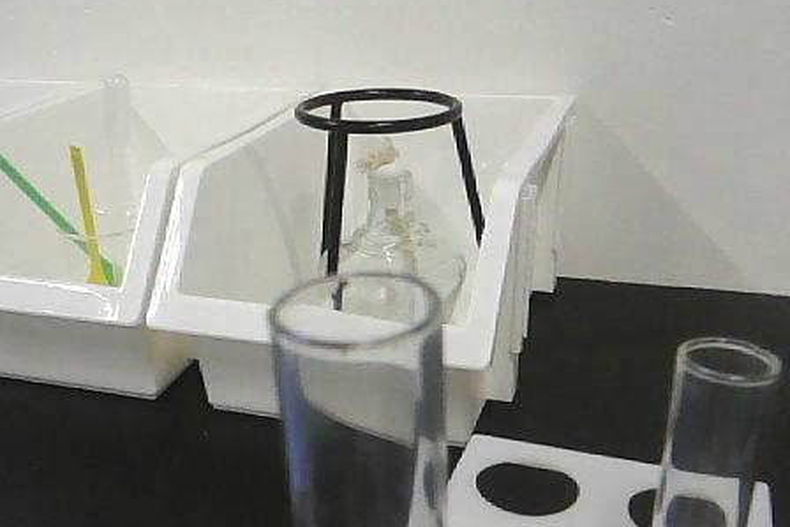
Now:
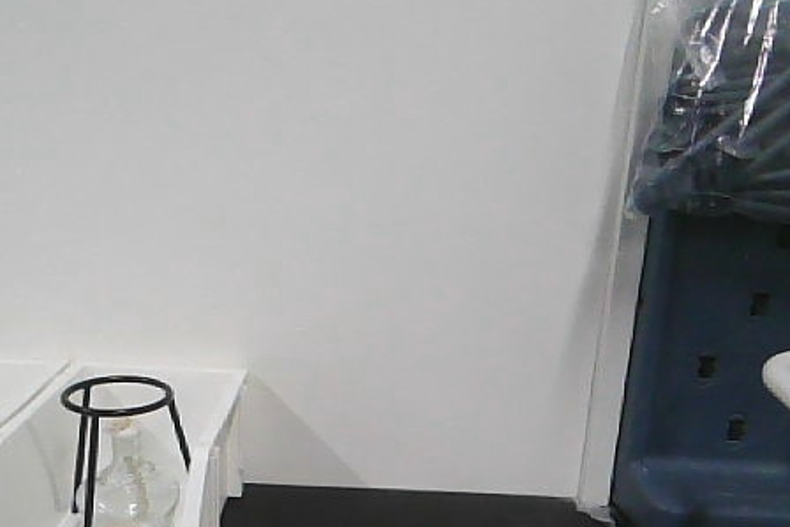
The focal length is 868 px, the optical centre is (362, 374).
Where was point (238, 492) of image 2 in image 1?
[550, 286]
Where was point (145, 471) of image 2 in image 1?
[416, 234]
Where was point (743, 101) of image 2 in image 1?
out of view
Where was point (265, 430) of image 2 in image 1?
[596, 196]
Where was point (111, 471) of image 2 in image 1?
[367, 231]
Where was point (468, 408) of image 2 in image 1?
out of view
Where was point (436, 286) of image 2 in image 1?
out of view
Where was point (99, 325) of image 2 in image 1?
[361, 29]
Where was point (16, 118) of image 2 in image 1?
out of view
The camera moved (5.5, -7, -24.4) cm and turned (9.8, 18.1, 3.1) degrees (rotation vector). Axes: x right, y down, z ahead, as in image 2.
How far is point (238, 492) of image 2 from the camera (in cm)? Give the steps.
In image 1: (550, 286)
Lens distortion: small
With the camera's turn undone = (550, 286) rotated by (-9.8, -18.1, -3.1) degrees = (271, 434)
Disparity in y = 434 - 492 = -58 px
Pixels from centre = 434 - 374 = 60 px
Depth = (focal length * move down - pixels from centre * move ahead) / disparity = (868 * (-7) - 60 * (-24.4)) / (-58) = (-6076 - (-1464)) / (-58) = -4612 / (-58) = 79.5 cm
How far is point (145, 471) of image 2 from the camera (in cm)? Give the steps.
In image 1: (416, 234)
Lens distortion: small
With the camera's turn undone = (416, 234) rotated by (-9.8, -18.1, -3.1) degrees = (134, 388)
Disparity in y = 388 - 471 = -83 px
Pixels from centre = 388 - 374 = 14 px
Depth = (focal length * move down - pixels from centre * move ahead) / disparity = (868 * (-7) - 14 * (-24.4)) / (-83) = (-6076 - (-341.6)) / (-83) = -5734.4 / (-83) = 69.1 cm
